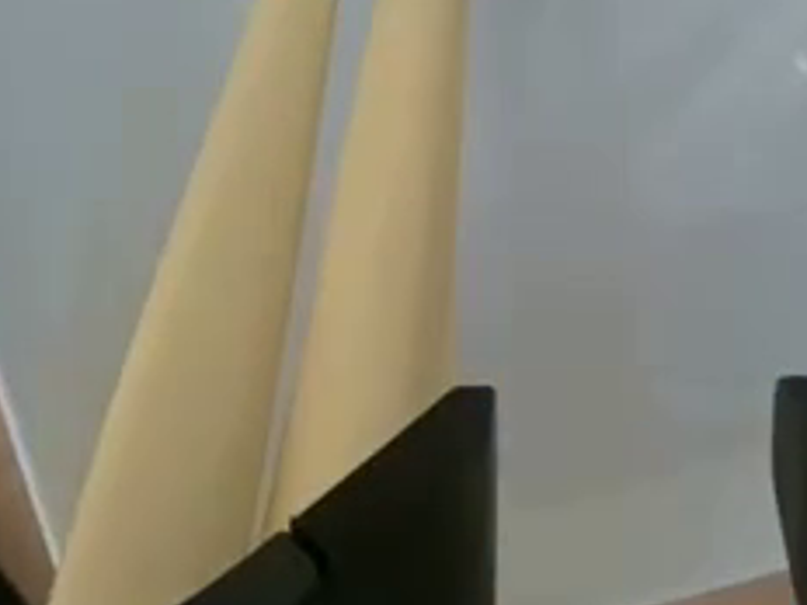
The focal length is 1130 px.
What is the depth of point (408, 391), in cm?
12.1
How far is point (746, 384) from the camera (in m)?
0.182
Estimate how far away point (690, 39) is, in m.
0.181
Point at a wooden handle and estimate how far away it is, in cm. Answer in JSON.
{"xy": [175, 474], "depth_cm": 11.7}
